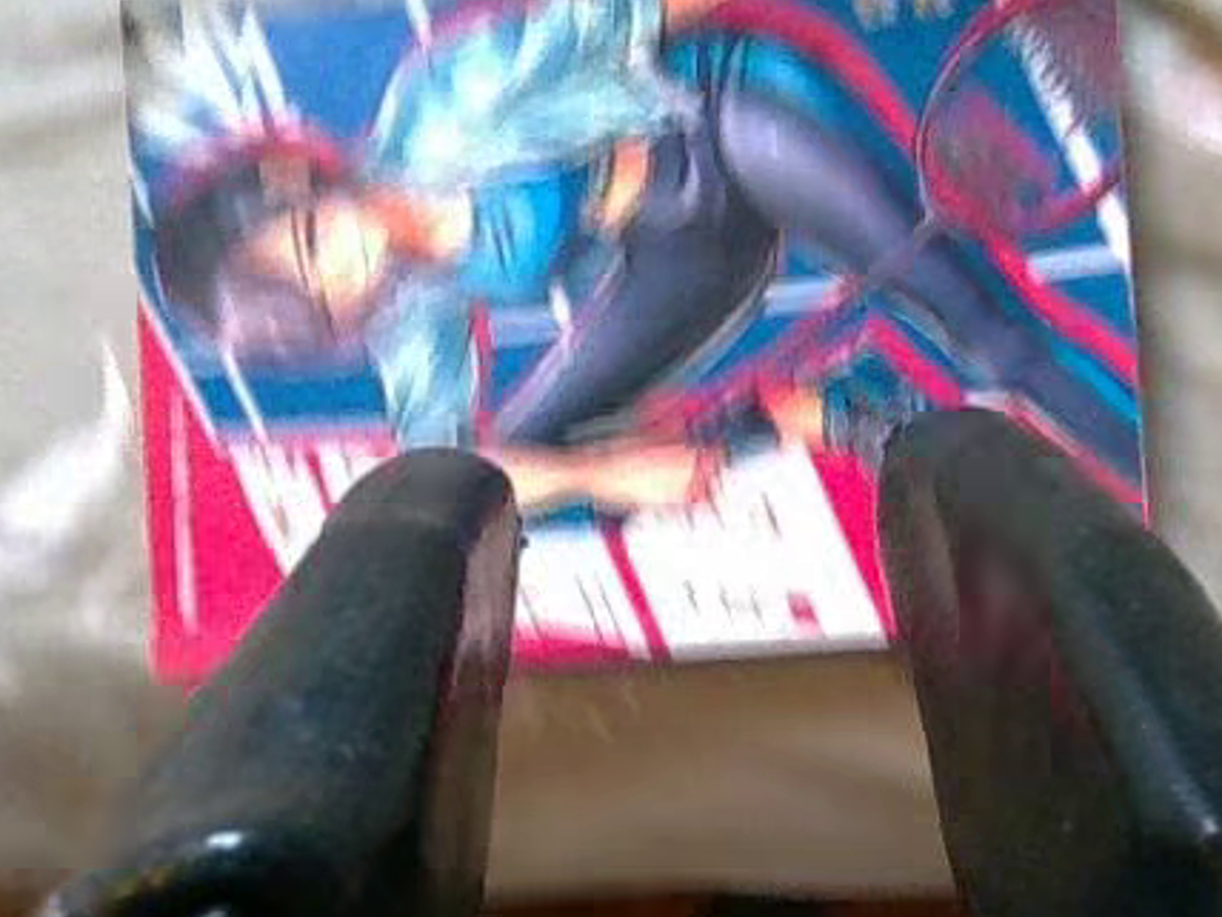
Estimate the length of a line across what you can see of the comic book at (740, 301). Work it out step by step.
True span ≈ 21.2 cm
Edge pixels: (142, 331), (1128, 283)
Apparent span = √((1128 − 142)² + (331 − 283)²) = 987 px
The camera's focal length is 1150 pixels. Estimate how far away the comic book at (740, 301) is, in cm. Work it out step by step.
Depth = focal length × true span ÷ apparent span = 1150 × 21.2 ÷ 987 = 24.7 cm
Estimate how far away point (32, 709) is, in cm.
28.0
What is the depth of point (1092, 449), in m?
0.229
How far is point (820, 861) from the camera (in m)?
0.272
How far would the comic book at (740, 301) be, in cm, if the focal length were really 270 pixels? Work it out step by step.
Depth = focal length × true span ÷ apparent span = 270 × 21.2 ÷ 987 = 5.8 cm
